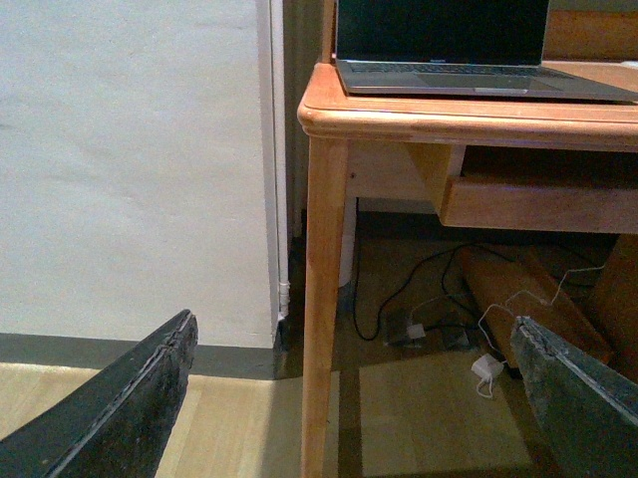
I want to know how far point 138,169 is from the desk leg at 324,300. Use m. Answer: 0.454 meters
The desk leg at 324,300 or point 276,306: which one is farther away from the camera? Answer: point 276,306
i need the depth for point 206,89
Use m. Answer: 0.635 meters
What's the z-distance of point 116,38 from the camera in m? Answer: 0.598 meters
Which one's further back, point 64,89 or point 241,321? Answer: point 241,321
In this picture, how far from the camera is point 237,244 in m? Answer: 0.789 meters
point 138,169 further than 1 meter from cam
Answer yes or no. Answer: no
Let me check the distance from point 206,89 to point 241,321. Use m. Answer: 0.494 meters
